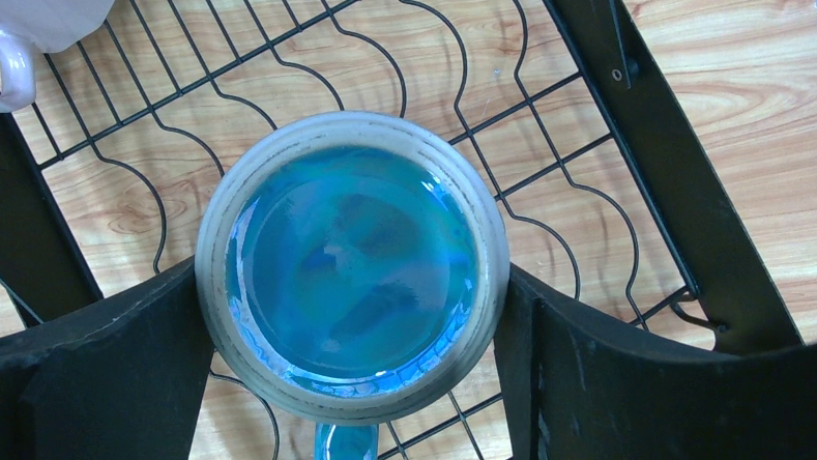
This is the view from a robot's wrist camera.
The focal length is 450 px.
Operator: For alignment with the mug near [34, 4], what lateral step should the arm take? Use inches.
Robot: 5.7 inches to the left
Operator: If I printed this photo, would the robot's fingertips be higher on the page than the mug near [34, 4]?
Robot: no
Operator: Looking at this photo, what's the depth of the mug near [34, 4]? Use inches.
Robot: 7.6 inches
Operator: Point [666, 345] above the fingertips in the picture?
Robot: no
